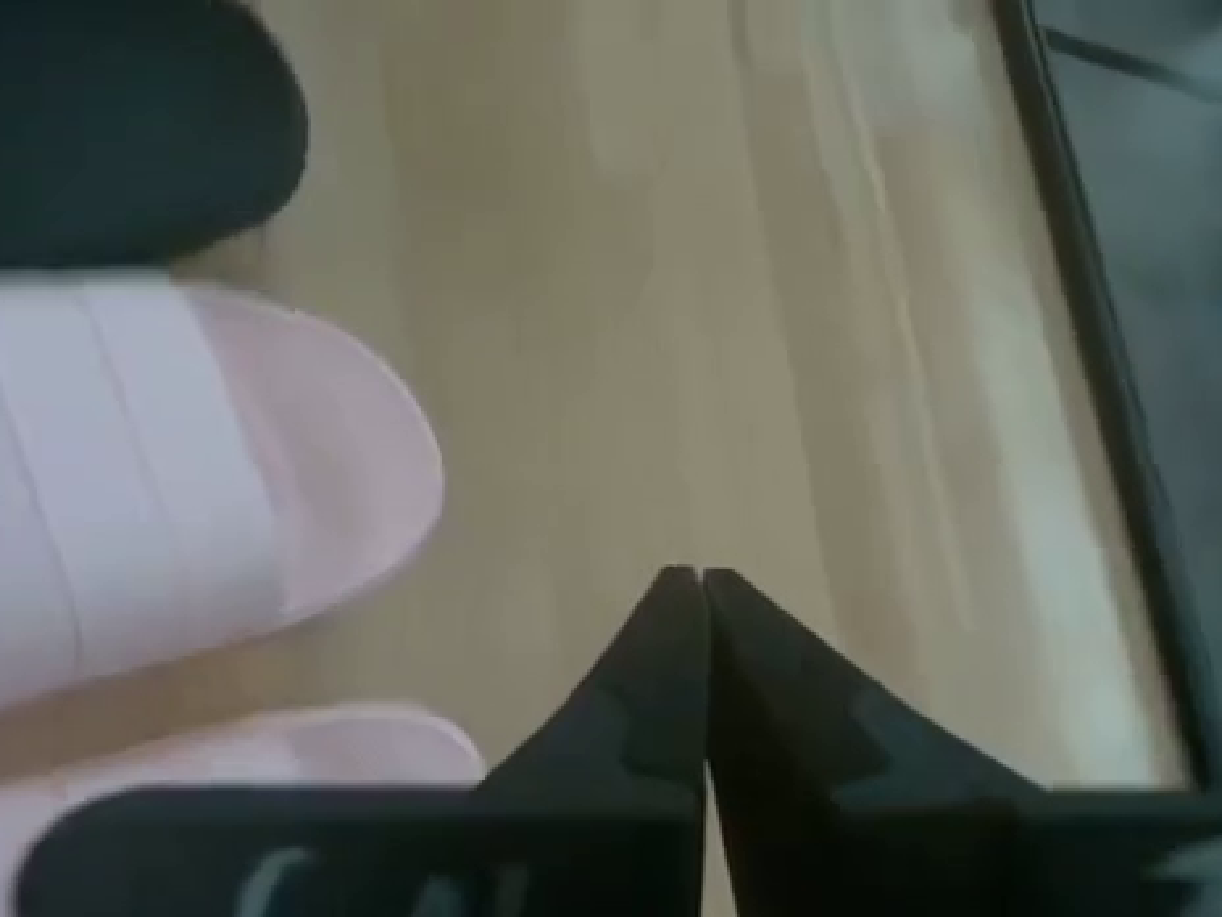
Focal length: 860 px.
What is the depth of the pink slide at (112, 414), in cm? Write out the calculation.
Real span ~ 9.0 cm
Edge pixels: (111, 274), (116, 672)
Span in the image = sqrt((116 - 111)**2 + (672 - 274)**2) = 398 px
Distance = focal length * real span / span in the image = 860 * 9.0 / 398 = 19.4 cm
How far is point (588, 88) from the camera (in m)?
0.400
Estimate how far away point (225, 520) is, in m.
0.195
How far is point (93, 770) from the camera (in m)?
0.217
